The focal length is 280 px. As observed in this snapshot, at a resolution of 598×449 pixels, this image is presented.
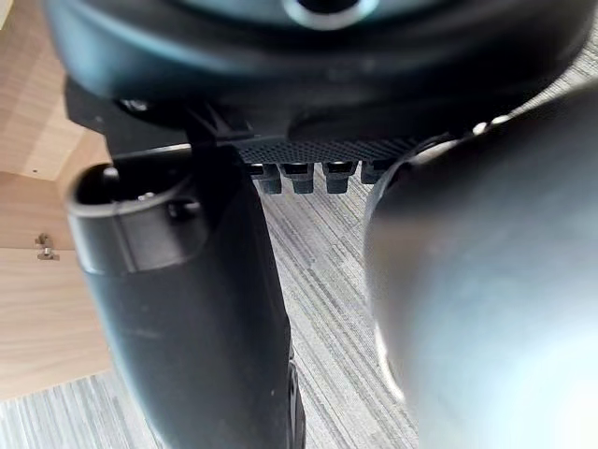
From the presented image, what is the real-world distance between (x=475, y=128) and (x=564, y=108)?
0.049ft

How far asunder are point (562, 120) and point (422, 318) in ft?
0.159

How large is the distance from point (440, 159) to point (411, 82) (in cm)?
2.5

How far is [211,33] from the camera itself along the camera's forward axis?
3.9 cm

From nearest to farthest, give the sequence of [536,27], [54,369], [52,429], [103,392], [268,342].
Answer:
1. [536,27]
2. [268,342]
3. [54,369]
4. [103,392]
5. [52,429]

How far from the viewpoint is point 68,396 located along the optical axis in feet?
3.643

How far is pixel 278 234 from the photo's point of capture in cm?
74.9

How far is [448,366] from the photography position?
0.066 m

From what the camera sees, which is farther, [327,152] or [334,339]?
[334,339]

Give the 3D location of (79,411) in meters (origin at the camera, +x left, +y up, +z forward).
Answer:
(0.866, -0.705, 1.067)

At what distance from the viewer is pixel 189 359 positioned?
4.9 centimetres

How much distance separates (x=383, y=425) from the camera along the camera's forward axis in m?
0.592

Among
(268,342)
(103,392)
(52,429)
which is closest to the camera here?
(268,342)

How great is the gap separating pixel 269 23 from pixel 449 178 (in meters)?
0.047

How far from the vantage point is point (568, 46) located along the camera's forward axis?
4.5 cm

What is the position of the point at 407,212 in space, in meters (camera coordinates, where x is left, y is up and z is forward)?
(-0.025, 0.004, 0.068)

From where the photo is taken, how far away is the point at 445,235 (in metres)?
0.061

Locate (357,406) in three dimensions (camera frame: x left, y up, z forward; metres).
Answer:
(-0.114, -0.391, 0.619)

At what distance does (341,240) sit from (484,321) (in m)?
0.615

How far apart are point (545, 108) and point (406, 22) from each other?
0.036 metres

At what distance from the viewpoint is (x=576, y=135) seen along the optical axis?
0.048 meters

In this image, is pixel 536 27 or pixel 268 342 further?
pixel 268 342

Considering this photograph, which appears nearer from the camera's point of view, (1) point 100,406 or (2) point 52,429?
(1) point 100,406
